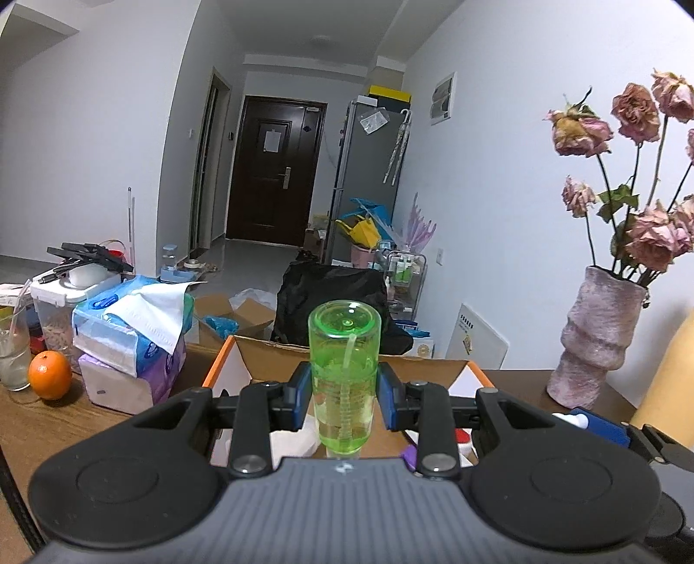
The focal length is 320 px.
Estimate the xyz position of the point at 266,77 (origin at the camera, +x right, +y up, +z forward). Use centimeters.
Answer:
(-110.6, 295.0, 371.2)

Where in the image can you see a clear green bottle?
(345, 369)

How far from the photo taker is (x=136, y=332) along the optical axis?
0.28 m

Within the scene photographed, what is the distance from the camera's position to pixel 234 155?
4058mm

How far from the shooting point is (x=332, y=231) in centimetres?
295.2

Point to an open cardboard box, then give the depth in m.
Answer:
[264,347], 0.392 m

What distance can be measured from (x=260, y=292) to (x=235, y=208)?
2513mm

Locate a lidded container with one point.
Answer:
[60, 312]

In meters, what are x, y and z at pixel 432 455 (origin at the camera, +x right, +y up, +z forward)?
(0.019, -0.036, 0.062)

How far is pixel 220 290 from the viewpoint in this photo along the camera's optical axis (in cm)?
259.6

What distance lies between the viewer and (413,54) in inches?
103.94

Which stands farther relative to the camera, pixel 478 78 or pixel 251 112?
pixel 251 112

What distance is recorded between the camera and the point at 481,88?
1.35m

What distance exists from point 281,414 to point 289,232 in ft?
15.03

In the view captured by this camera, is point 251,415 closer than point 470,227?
Yes

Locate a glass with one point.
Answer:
[13, 359]

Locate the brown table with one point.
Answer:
(51, 429)

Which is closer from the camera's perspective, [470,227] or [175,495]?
[175,495]

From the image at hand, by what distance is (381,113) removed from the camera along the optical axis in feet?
8.37

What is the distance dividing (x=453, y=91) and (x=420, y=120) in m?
0.65

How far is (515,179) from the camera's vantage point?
1105 mm

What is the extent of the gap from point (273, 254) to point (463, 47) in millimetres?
3164
